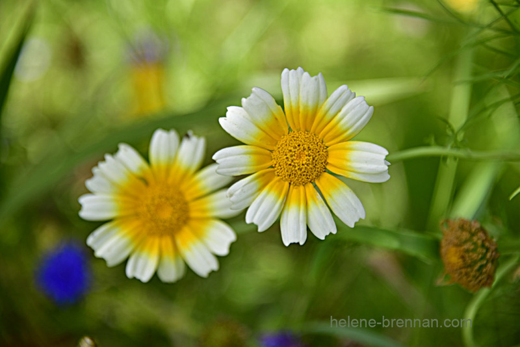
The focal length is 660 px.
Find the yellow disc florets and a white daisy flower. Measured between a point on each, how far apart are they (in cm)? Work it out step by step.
Yellow disc florets: pixel (299, 157), depth: about 16.5 cm
White daisy flower: pixel (300, 156), depth: about 16.5 cm
Gap across the image: about 0.0 cm
Depth gap = 16.5 - 16.5 = 0.0 cm
Distance = sqrt(gap across the image^2 + depth gap^2) = sqrt(0.0^2 + 0.0^2) = 0.0 cm
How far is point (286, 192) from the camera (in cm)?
16.9
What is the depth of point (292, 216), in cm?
16.5
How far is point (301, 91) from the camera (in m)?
0.165
